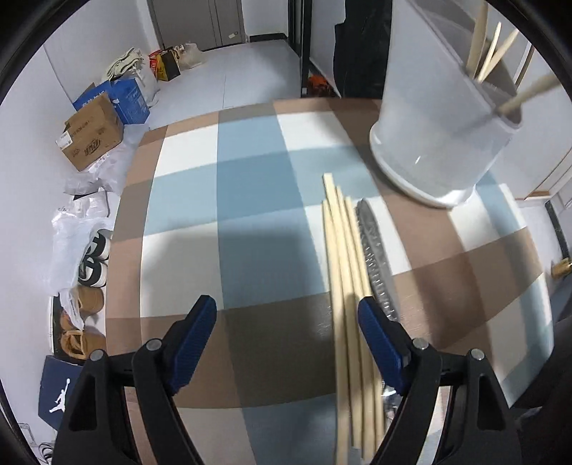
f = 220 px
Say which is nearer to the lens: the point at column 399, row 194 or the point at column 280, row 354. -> the point at column 280, row 354
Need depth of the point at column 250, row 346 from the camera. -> 5 in
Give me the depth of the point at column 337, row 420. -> 4 in
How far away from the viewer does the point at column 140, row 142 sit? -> 8 in
